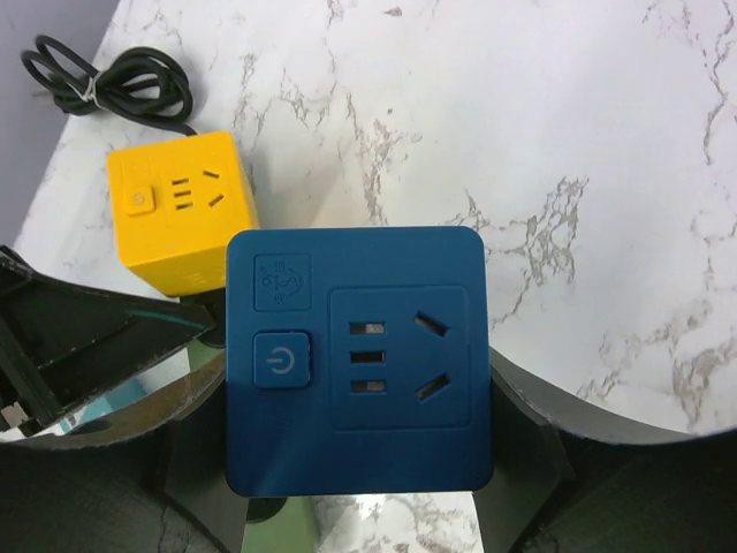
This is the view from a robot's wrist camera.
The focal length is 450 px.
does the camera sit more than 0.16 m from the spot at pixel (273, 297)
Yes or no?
No.
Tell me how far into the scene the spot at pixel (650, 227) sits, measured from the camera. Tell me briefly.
About 0.191 m from the camera.
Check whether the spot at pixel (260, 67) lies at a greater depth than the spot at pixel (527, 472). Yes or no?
Yes.
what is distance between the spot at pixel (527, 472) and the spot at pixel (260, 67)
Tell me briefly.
~0.311 m
